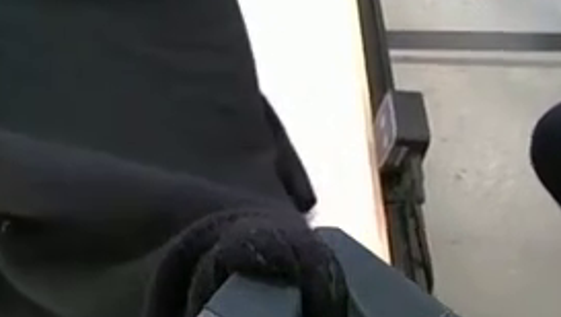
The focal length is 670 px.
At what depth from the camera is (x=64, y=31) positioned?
1.666 ft

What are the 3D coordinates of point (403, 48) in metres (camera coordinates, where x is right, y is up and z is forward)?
(0.348, 0.315, 1.914)

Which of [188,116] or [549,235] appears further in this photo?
[549,235]

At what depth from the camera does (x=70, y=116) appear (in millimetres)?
469

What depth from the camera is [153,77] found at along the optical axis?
1.633 ft

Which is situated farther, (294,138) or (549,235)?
(549,235)

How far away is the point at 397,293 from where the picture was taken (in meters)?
0.08

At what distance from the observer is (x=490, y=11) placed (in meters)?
2.02

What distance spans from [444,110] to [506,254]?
17.10 inches

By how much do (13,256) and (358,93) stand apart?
294mm

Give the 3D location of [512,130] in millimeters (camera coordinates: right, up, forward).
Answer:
(600, 73, 1758)

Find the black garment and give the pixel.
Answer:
(257, 245)

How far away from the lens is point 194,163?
46.1 cm

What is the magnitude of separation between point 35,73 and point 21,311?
17.9 cm

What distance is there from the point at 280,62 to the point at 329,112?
6.5 centimetres

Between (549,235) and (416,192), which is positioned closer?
(416,192)

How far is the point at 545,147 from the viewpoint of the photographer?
880 millimetres

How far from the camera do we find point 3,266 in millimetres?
410
